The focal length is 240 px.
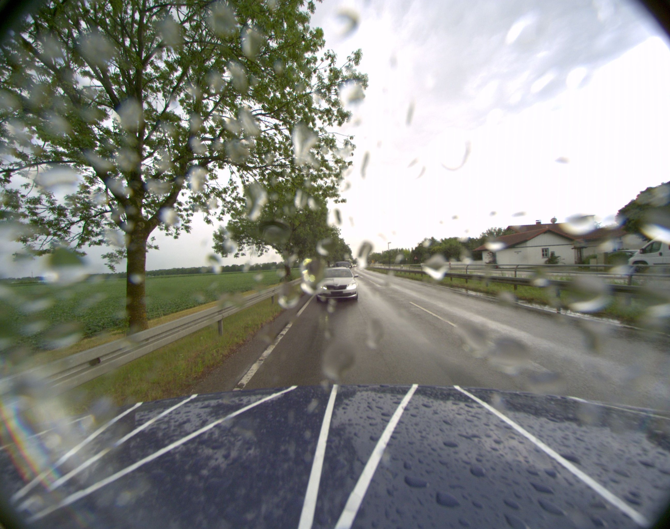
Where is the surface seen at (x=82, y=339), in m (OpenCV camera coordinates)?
(-10.95, 3.13, 10.15)

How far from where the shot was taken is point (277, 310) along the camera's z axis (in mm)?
8530

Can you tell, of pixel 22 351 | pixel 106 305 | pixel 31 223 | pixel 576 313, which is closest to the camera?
pixel 576 313

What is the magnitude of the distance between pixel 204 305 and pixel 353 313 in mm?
15605

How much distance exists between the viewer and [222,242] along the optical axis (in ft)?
72.5

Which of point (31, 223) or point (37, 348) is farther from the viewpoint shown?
point (37, 348)

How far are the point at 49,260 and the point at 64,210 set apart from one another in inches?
70.7

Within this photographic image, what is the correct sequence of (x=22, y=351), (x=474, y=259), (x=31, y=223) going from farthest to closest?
1. (x=474, y=259)
2. (x=22, y=351)
3. (x=31, y=223)

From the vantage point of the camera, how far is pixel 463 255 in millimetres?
39753

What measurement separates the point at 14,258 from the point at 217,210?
6.51 m

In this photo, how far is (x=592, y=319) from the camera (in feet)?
20.8

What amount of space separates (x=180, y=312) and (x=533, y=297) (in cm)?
1939

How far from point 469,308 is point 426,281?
11.4m

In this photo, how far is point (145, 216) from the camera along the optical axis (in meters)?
8.11

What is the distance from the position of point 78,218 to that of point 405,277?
23645 mm

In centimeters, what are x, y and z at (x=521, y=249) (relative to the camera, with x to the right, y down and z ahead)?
(2315, -223, 2940)

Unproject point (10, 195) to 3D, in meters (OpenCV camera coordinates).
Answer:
(-9.37, -2.04, 6.77)

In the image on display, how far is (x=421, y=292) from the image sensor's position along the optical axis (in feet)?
41.3

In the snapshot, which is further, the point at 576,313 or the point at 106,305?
the point at 106,305

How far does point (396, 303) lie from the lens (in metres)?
9.72

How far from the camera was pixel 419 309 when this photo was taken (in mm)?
8224

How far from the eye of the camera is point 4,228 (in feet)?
23.9

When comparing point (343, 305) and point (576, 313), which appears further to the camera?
point (343, 305)
